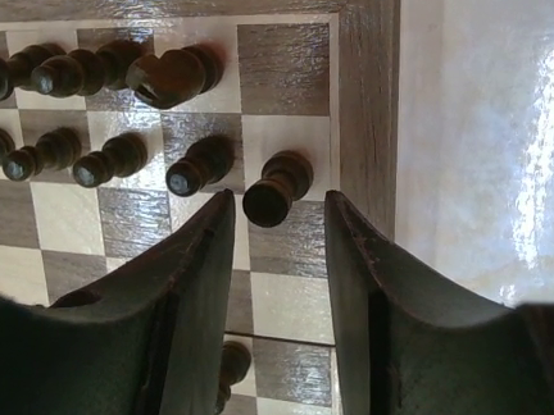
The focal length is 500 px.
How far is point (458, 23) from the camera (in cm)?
17.3
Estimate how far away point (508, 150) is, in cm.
18.0
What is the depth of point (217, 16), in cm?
16.6
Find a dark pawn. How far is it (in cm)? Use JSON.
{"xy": [285, 182], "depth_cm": 15.3}
